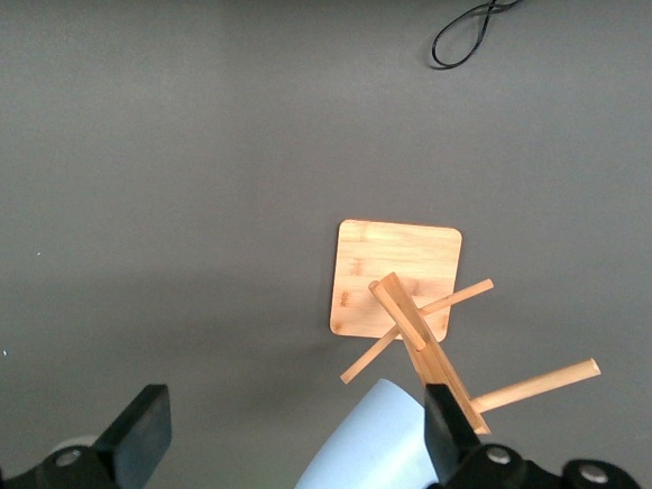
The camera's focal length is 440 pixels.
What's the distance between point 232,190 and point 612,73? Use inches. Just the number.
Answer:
19.4
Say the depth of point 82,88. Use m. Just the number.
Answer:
0.528
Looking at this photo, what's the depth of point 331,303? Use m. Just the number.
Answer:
0.594
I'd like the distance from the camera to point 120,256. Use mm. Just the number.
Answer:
575
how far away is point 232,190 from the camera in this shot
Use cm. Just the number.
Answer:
55.9
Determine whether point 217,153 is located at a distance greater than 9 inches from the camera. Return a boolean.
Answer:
True
